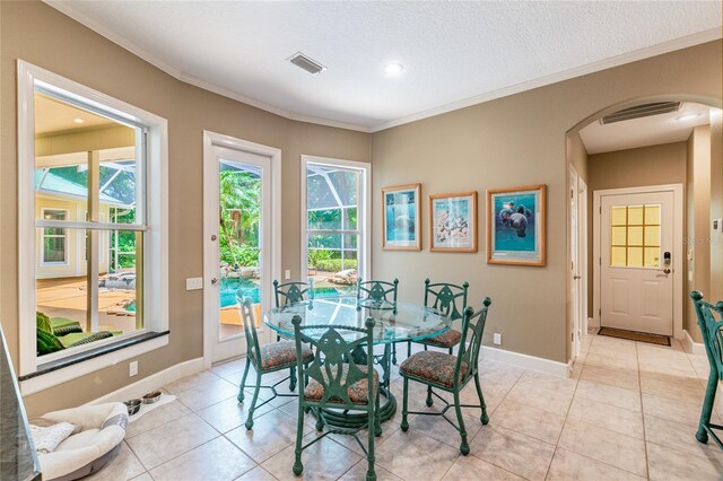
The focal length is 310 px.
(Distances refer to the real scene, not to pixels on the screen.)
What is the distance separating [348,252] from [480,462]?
3044 mm

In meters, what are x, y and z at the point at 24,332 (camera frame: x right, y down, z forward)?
(-2.11, 0.58, 1.96)

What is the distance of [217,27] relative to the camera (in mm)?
2371

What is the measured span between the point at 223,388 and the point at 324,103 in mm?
3222

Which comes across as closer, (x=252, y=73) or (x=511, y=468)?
(x=511, y=468)

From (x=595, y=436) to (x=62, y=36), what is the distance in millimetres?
4586

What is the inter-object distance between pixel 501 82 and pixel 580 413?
311cm

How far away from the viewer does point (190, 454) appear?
1.97 meters

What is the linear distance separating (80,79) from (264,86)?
1.52 metres

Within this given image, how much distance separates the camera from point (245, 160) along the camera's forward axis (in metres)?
3.61

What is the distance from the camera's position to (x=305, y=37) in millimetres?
2498

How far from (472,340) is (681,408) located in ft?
6.45

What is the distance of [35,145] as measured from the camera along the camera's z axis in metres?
2.07

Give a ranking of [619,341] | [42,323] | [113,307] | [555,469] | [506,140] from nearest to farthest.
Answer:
[555,469]
[42,323]
[113,307]
[506,140]
[619,341]

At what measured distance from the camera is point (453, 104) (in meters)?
3.75

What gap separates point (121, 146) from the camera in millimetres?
2719

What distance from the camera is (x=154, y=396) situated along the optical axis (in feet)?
8.48

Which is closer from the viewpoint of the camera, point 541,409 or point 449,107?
point 541,409

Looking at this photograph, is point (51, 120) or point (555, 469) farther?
point (51, 120)

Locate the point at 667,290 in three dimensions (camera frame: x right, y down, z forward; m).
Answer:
(4.36, 0.72, 4.46)

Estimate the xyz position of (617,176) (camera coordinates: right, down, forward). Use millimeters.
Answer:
(3925, -979, 4801)

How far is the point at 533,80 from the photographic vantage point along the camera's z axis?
318 cm

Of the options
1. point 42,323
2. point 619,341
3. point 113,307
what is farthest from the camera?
point 619,341
